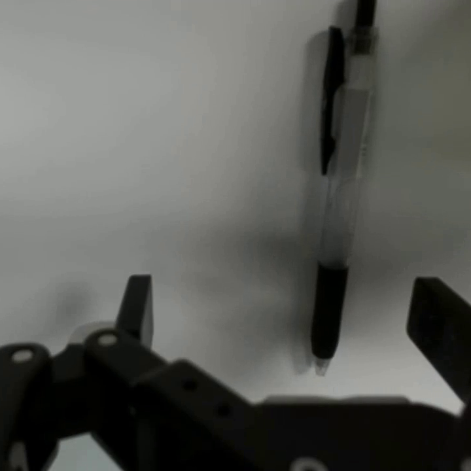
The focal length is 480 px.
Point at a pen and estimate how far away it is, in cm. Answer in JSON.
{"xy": [350, 74], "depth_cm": 14.5}
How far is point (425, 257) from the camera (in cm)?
17.8
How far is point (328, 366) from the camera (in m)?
0.191
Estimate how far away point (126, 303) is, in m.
0.136
